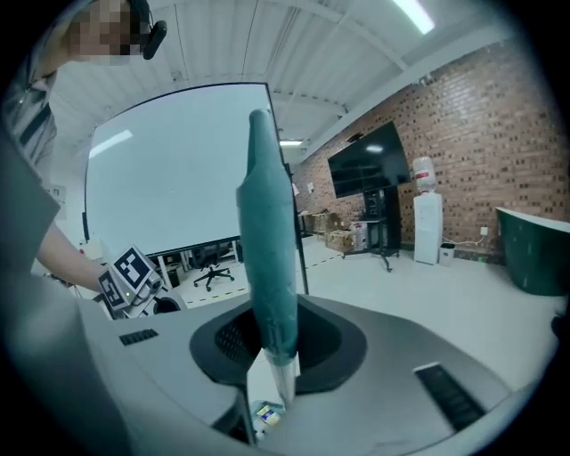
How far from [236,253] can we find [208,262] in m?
0.861

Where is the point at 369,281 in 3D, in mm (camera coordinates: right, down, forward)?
(958, 609, 1251)

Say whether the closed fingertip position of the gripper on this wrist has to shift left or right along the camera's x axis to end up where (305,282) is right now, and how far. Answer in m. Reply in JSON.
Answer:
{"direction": "right", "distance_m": 0.138}

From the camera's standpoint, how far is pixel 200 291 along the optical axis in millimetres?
1631

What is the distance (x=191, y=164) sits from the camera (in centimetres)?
50.6

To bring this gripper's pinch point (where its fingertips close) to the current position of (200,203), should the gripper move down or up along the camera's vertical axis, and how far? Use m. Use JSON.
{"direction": "up", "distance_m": 0.152}

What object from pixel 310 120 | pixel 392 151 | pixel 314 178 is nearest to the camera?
pixel 392 151

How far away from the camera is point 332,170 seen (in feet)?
6.714

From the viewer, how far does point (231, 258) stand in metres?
2.993

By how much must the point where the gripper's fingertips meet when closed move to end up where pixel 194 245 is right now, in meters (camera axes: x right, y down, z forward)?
(-0.379, 0.033, 0.429)

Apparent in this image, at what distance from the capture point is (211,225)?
554 millimetres

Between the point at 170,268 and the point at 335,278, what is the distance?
2.779 meters

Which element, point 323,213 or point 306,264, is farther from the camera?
point 323,213

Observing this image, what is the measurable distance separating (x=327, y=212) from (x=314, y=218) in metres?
0.833

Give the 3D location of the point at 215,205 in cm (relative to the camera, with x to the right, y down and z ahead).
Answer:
(-28.7, -9.2, 55.4)

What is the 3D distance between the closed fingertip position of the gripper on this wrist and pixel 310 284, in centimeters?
157.1

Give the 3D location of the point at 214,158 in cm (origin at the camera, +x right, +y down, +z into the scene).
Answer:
(-30.4, -30.9, 53.5)

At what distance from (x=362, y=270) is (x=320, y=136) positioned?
10.584 feet

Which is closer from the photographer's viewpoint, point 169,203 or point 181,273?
point 169,203

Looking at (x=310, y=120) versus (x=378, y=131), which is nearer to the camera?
(x=378, y=131)

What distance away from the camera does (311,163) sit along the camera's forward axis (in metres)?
3.671

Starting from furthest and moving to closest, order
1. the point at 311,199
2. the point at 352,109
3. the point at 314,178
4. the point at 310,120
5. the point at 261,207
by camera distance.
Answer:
the point at 311,199
the point at 314,178
the point at 310,120
the point at 352,109
the point at 261,207

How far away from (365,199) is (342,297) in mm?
1418

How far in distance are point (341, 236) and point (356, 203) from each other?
87.2cm

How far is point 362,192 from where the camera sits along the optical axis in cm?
165.5

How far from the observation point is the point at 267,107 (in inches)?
23.10

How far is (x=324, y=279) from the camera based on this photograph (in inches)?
60.83
